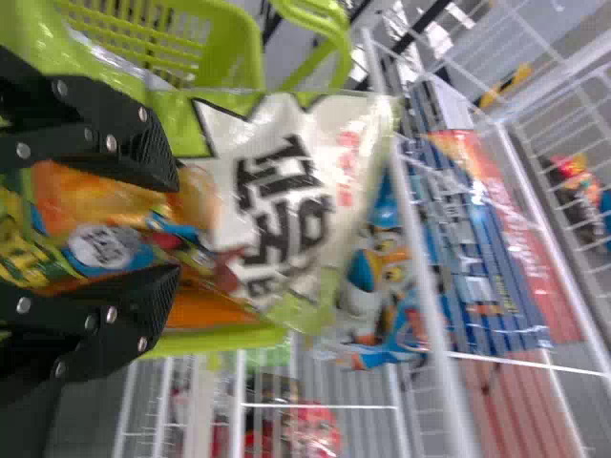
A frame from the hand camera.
**Depth reading at the spot at (x=477, y=159)? Measure in metres. A rough figure will do. Number only.**
0.46

**Depth reading at the spot at (x=504, y=206)? Measure in metres. A rough figure will do. Number only.**
0.44

**Depth reading at the spot at (x=374, y=253)? Measure in metres. A rough figure will do. Number only.**
0.45

**Depth reading at the spot at (x=159, y=414)? Measure in metres. A rough figure will do. Number only.**
0.58

**Depth reading at the spot at (x=493, y=165)? Measure in metres. A rough figure will do. Number only.**
0.47

**Depth reading at the spot at (x=113, y=403)? Measure in metres. A rough figure will do. Number only.**
0.81

